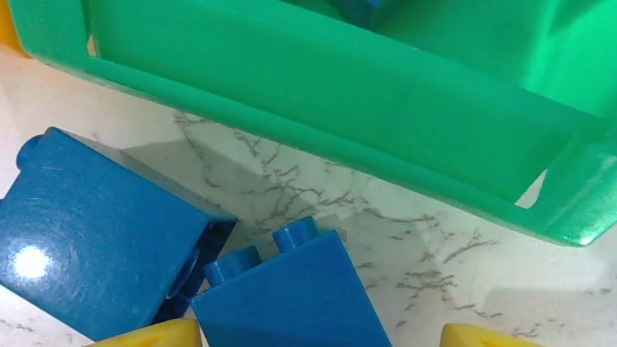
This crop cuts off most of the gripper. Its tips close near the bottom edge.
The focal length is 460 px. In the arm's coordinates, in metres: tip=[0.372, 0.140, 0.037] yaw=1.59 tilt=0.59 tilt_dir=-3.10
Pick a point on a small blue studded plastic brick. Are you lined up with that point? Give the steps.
Small blue studded plastic brick: pixel (285, 318)
Where the gripper would land: (321, 346)
Gap right in the picture ≈ -0.007 m
Gap up in the picture ≈ 0.007 m
Picture right, in the arm's axes = (cos(yaw), sin(yaw)) = (cos(1.59), sin(1.59)) = (-0.019, 1.000)
Picture up, in the arm's axes = (-sin(yaw), cos(yaw)) = (-1.000, -0.019)
Move = gap right × picture right + gap up × picture up = -0.007 × (-0.019, 1.000) + 0.007 × (-1.000, -0.019) = (-0.007, -0.007) m
New position = tip + move = (0.372, 0.140) + (-0.007, -0.007) = (0.365, 0.133) m
Length of the move = √((-0.007)² + (-0.007)²) = 0.010 m
Lined up (within 0.02 m)? 0.010 < 0.02, so yes
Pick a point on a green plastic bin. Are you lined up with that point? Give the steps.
Green plastic bin: pixel (331, 108)
Where the gripper would land: (321, 346)
Gap right in the picture ≈ 0.002 m
Gap up in the picture ≈ 0.045 m
Picture right, in the arm's axes = (cos(yaw), sin(yaw)) = (cos(1.59), sin(1.59)) = (-0.019, 1.000)
Picture up, in the arm's axes = (-sin(yaw), cos(yaw)) = (-1.000, -0.019)
Move = gap right × picture right + gap up × picture up = 0.002 × (-0.019, 1.000) + 0.045 × (-1.000, -0.019) = (-0.045, 0.001) m
New position = tip + move = (0.372, 0.140) + (-0.045, 0.001) = (0.327, 0.141) m
Length of the move = √((-0.045)² + 0.001²) = 0.045 m
Lined up (within 0.02 m)? 0.045 ≥ 0.02, so no
